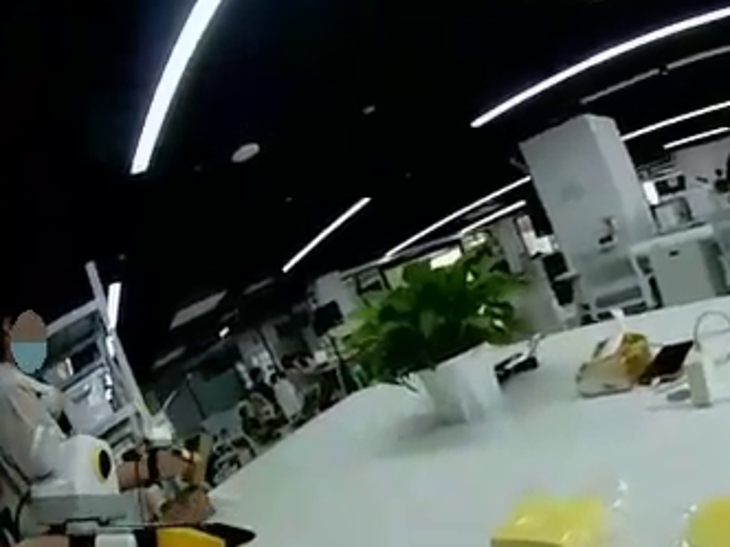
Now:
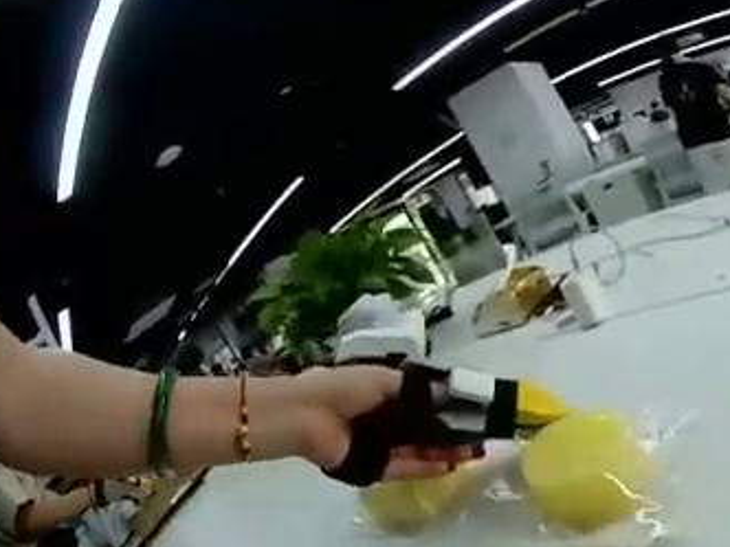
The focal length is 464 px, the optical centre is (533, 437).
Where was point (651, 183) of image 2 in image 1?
[715, 255]
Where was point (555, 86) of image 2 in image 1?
[624, 143]
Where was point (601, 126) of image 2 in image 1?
[663, 188]
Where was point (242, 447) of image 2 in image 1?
moved
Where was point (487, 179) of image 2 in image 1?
[549, 227]
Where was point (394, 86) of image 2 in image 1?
[472, 122]
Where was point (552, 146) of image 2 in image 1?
[618, 203]
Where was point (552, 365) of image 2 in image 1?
[674, 438]
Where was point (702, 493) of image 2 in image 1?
out of view
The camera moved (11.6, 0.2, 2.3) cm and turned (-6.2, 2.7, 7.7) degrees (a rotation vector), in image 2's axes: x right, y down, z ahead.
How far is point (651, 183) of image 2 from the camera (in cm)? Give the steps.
Same point in image 1: (715, 255)
Lens distortion: too large to triangulate
Estimated depth: about 282.0 cm
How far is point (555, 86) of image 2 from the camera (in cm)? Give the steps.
Same point in image 1: (624, 143)
Lens distortion: too large to triangulate
Estimated depth: about 468.0 cm
